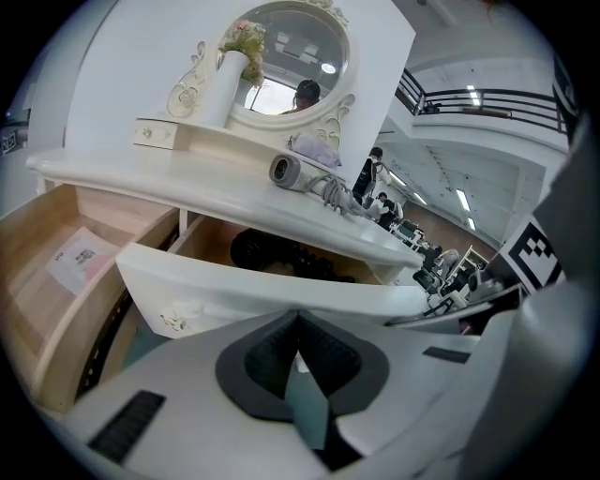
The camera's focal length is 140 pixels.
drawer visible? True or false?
True.

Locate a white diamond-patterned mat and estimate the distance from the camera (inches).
Not visible.

